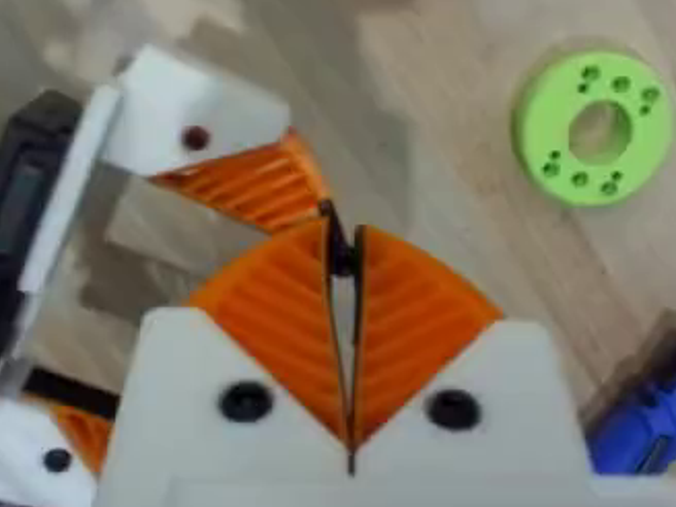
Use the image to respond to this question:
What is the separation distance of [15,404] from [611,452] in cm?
36.5

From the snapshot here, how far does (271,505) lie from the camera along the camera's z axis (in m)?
0.108

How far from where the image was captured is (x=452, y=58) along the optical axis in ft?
1.372

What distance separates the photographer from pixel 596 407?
0.512m

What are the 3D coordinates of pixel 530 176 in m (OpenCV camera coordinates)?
(0.112, -0.045, 0.436)

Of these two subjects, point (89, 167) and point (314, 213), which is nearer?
point (89, 167)

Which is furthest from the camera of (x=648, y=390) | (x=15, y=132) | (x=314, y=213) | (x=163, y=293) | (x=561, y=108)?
(x=648, y=390)

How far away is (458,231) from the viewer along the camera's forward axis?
0.457 metres

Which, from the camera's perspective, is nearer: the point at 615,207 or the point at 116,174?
the point at 116,174

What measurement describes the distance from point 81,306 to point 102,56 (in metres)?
0.148

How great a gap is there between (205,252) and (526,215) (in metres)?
0.194

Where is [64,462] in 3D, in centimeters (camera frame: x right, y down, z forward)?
(-9.9, 7.6, 27.7)

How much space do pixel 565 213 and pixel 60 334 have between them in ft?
1.027

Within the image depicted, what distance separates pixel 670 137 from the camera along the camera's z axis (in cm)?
44.9

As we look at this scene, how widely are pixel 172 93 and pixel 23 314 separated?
0.095 metres

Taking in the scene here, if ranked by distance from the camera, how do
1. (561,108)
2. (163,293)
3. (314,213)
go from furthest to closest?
(163,293)
(561,108)
(314,213)

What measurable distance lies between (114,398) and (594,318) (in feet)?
1.044

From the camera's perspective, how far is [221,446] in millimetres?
127

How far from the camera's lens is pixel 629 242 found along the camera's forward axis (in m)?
0.471

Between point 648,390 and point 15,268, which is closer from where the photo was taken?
point 15,268

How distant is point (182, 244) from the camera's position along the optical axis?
441 millimetres

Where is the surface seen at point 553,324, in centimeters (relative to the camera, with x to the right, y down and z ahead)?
(13.7, 4.5, 48.6)

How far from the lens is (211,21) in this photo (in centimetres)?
39.8
